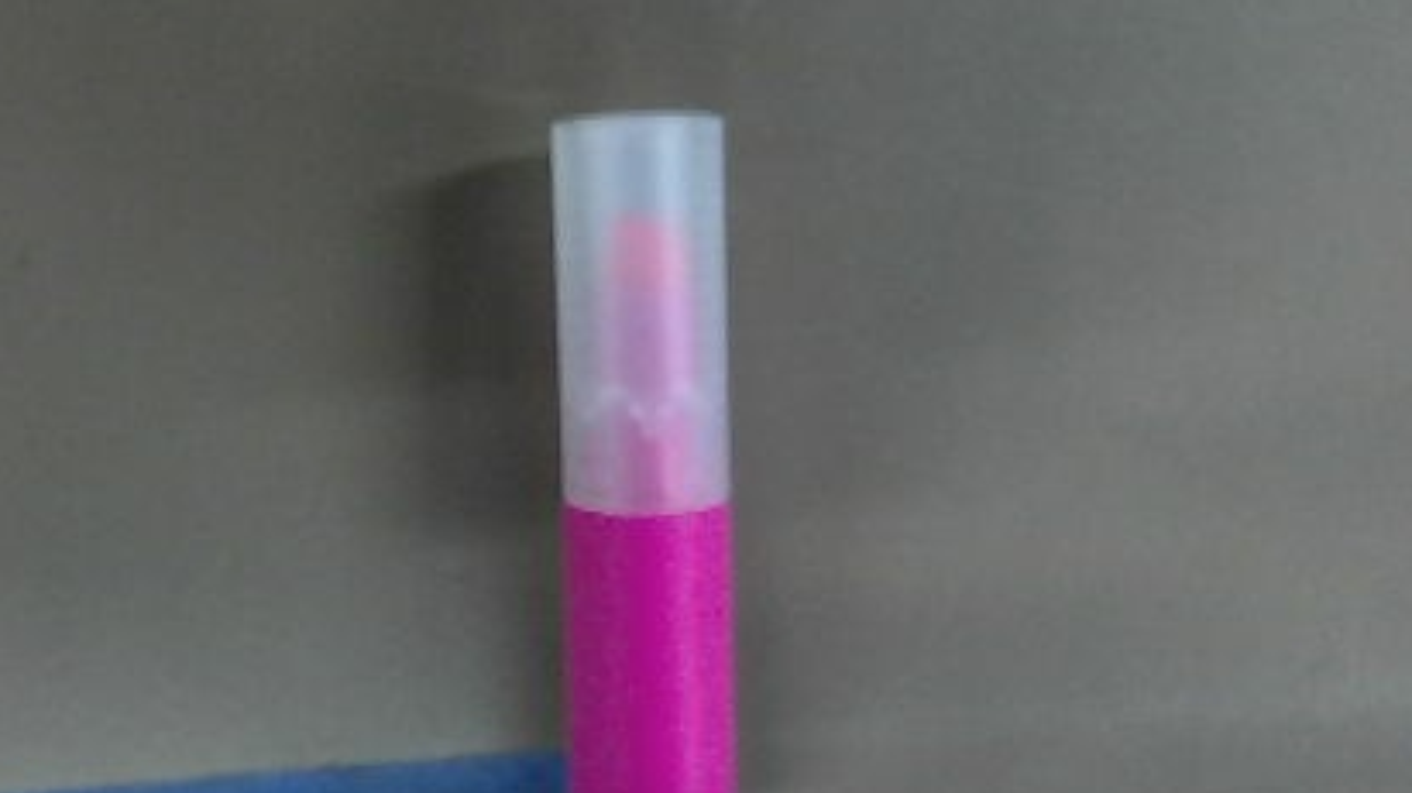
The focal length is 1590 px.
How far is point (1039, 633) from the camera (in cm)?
17.0
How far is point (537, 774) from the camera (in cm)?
17.0
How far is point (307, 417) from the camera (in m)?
0.162
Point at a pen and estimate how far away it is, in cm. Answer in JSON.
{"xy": [637, 176], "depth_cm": 14.0}
